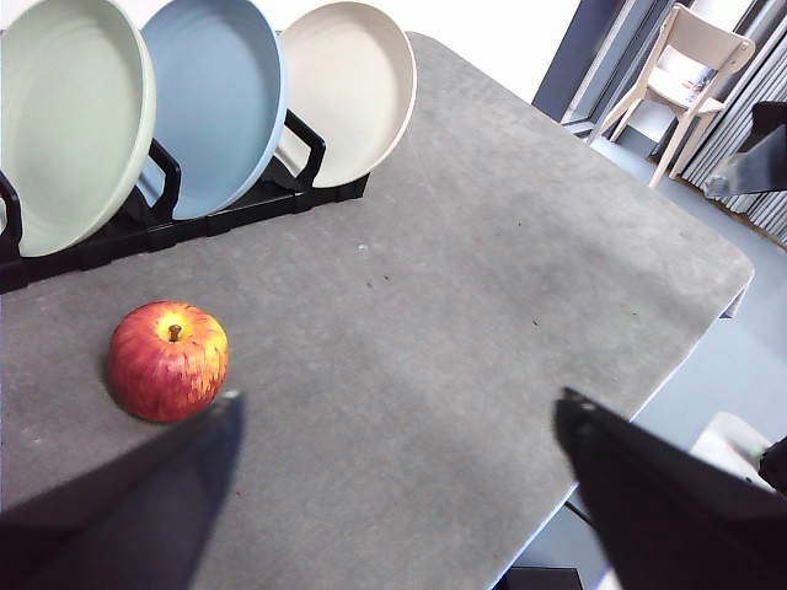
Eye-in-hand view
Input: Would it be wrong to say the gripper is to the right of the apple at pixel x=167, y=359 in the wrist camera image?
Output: no
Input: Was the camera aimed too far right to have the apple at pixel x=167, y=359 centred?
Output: yes
